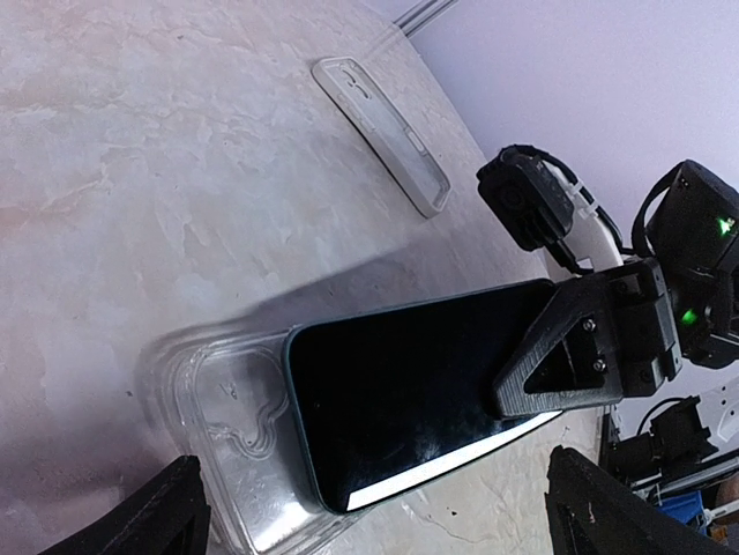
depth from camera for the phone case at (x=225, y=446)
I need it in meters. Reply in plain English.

From the lens, the phone case at (x=225, y=446) is about 0.118 meters away.

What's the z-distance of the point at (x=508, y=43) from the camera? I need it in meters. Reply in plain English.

From the lens, the point at (x=508, y=43) is about 0.599 meters away.

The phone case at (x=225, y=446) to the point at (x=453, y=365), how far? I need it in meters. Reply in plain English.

The estimated distance from the point at (x=453, y=365) to the phone case at (x=225, y=446) is 0.091 meters.

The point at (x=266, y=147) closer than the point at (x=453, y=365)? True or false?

False

